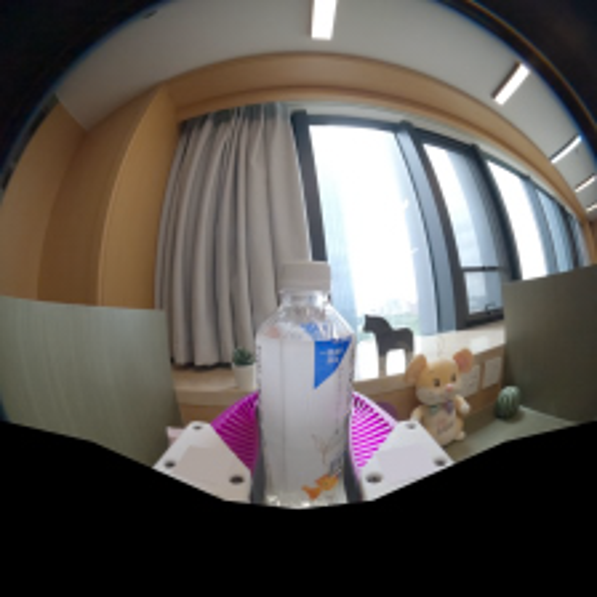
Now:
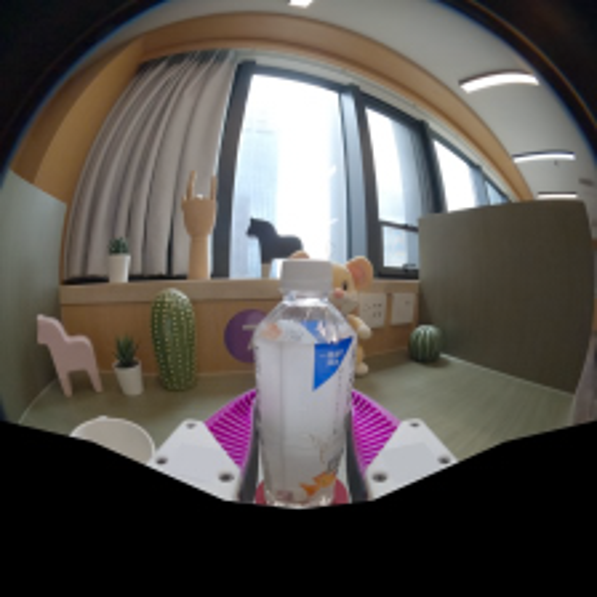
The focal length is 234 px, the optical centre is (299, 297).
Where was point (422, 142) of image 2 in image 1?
[478, 167]
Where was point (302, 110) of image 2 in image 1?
[368, 159]
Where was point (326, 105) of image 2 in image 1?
[385, 147]
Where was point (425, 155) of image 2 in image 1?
[483, 179]
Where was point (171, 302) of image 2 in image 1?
hidden
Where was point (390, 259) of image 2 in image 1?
[474, 305]
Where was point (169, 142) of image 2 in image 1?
[253, 221]
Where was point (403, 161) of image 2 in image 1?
[469, 194]
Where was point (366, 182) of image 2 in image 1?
[444, 230]
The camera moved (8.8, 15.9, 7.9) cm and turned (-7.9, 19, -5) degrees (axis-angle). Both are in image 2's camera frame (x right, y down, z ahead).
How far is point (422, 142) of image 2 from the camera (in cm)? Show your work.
In image 1: (478, 167)
Lens distortion: too large to triangulate
Depth ≈ 141.0 cm
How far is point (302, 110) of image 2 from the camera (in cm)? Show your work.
In image 1: (368, 159)
Lens distortion: too large to triangulate
Depth ≈ 108.8 cm
